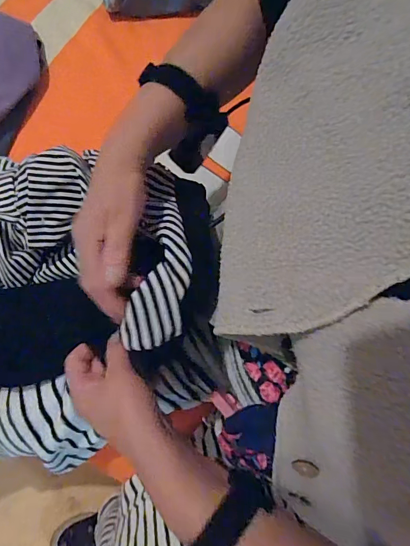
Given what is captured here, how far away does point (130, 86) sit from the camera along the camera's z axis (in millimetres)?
616

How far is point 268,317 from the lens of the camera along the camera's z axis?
23.8cm

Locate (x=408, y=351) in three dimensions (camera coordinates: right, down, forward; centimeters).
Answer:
(8.9, 3.3, 20.6)

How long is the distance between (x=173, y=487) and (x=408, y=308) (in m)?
0.21

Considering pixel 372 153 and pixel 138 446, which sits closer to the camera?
pixel 372 153

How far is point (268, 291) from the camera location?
240mm

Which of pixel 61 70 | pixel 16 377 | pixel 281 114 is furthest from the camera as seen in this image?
pixel 61 70

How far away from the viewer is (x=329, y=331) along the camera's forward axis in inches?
9.02

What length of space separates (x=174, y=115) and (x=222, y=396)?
295mm

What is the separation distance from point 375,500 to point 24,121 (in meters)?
0.58

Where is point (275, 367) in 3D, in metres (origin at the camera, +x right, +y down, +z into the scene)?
(0.044, 0.062, 0.297)

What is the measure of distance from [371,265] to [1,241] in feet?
1.39

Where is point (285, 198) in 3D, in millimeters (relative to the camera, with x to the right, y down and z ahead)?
(44, -47, 238)

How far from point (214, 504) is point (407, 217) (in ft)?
0.77

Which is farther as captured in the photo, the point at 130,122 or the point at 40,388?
the point at 40,388

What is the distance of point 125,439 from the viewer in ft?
1.09

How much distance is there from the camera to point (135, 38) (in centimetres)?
60.7

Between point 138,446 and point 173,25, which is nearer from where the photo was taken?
point 138,446

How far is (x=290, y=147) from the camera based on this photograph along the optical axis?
0.24m

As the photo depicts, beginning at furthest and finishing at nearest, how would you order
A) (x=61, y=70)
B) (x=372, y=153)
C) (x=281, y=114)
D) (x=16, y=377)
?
(x=61, y=70), (x=16, y=377), (x=281, y=114), (x=372, y=153)

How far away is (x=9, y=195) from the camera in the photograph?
432mm

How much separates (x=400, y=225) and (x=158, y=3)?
581 millimetres

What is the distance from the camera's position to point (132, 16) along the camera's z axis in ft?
1.94
